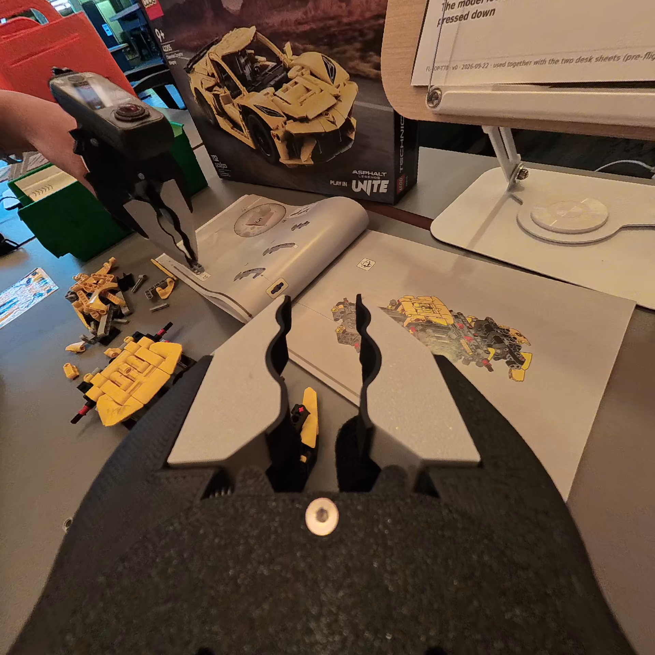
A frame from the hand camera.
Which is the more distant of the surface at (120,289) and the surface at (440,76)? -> surface at (120,289)
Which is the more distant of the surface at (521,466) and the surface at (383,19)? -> surface at (383,19)
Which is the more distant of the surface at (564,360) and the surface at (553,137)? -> surface at (553,137)
